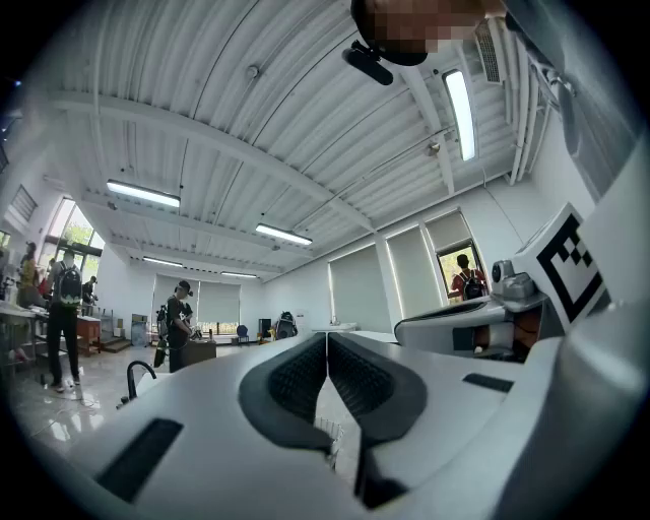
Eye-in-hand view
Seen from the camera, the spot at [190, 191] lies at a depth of 6 feet.
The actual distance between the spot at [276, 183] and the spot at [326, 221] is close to 4 feet.
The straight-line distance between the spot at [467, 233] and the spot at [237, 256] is 18 feet.
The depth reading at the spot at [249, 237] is 10 feet.
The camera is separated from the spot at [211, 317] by 14 feet.
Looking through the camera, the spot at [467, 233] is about 7 feet away.
